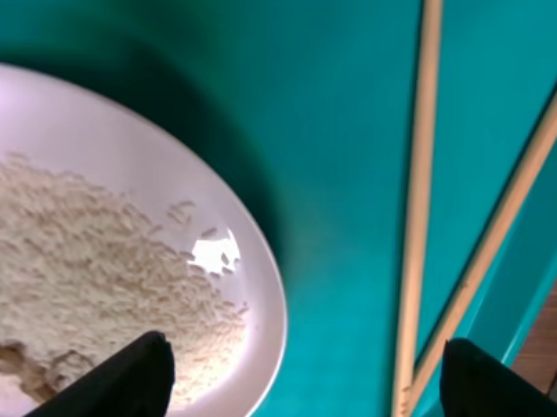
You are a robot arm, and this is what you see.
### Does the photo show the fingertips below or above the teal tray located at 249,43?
The fingertips appear below the teal tray located at 249,43 in the photo.

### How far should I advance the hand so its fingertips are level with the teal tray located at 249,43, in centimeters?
Approx. 7.7 cm.

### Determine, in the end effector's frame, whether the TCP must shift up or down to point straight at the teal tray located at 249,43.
It's up.

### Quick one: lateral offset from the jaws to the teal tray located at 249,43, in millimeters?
Maybe 18 mm left.

